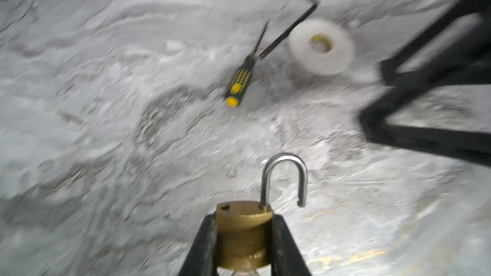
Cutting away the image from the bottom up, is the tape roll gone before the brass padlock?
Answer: No.
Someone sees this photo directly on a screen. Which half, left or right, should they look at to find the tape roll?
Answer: Right.
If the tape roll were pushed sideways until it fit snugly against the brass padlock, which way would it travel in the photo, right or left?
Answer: Left.
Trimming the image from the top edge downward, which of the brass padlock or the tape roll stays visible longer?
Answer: The brass padlock.
